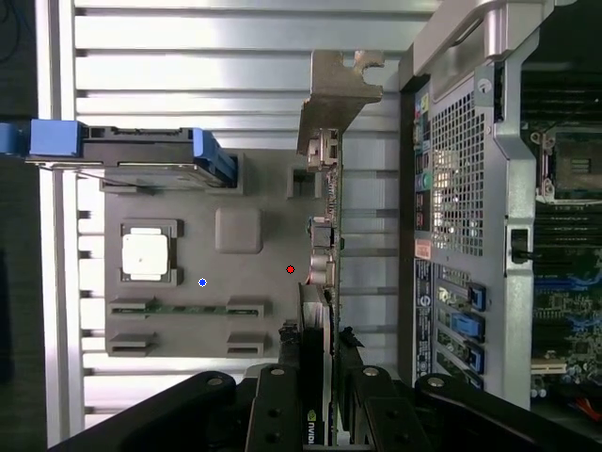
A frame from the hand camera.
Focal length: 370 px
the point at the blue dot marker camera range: 37 centimeters
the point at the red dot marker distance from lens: 37 centimeters
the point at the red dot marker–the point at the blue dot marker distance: 9 centimeters
